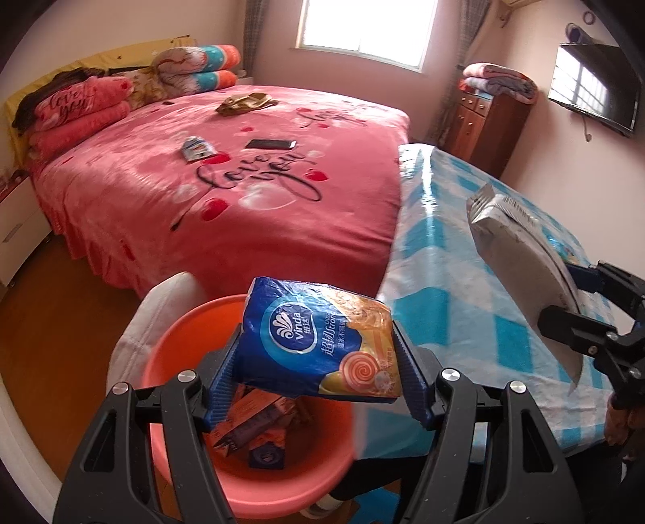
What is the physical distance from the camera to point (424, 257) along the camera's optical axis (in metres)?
0.23

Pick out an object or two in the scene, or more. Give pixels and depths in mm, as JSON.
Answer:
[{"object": "orange bin", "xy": [169, 347], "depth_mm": 202}, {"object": "small packet", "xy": [196, 148], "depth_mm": 565}, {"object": "phone", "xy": [270, 144], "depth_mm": 641}, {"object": "white cushion", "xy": [162, 310], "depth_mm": 271}, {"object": "pink bed", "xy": [225, 177], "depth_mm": 480}, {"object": "blue tissue pack", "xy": [317, 342], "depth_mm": 95}]

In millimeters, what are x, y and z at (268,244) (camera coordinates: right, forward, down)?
(-74, 359, -27)

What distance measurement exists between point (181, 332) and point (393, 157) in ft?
2.25

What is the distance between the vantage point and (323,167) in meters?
0.56

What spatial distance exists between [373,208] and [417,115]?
249.6 cm

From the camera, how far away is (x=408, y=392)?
81mm

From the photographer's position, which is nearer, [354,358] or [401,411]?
[354,358]

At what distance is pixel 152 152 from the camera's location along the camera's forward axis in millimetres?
586

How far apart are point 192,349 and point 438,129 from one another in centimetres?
283.7

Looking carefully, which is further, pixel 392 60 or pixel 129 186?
pixel 392 60

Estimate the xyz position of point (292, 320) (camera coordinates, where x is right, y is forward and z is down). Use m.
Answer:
(-0.011, 0.100, 0.024)

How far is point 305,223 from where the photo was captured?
0.38m

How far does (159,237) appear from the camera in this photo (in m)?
0.40

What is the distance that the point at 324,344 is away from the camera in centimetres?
9.5

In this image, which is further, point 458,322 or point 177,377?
point 458,322

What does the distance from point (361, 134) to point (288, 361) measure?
85.2 centimetres

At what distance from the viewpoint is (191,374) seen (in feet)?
0.23
